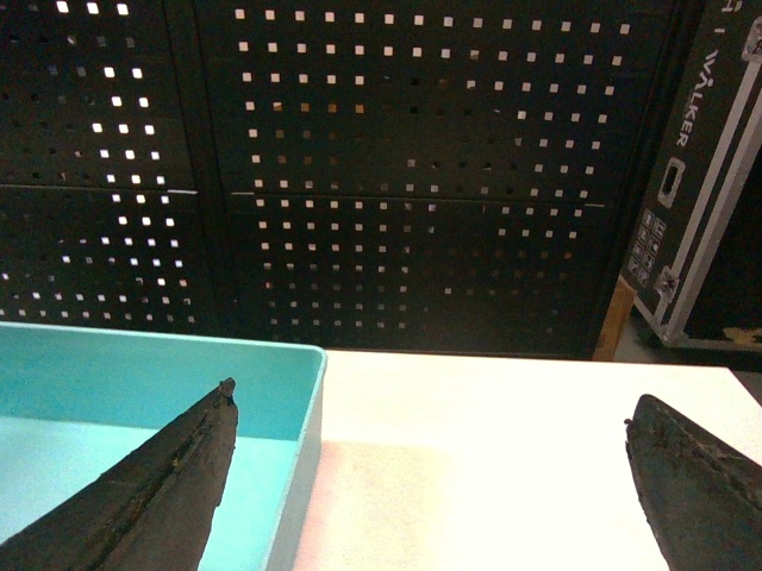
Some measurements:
How far ahead of the fingertips, along the gripper's axis, is the box near (91, 415)?
A) 9 inches
B) 4 inches
A
To grab the box near (91, 415), do I steer left or right?
A) left
B) right
A
Give the vertical distance between the gripper's pointing direction and the box near (91, 415) in the hand-mounted camera view.
A) 9 inches up
B) 9 inches down
B
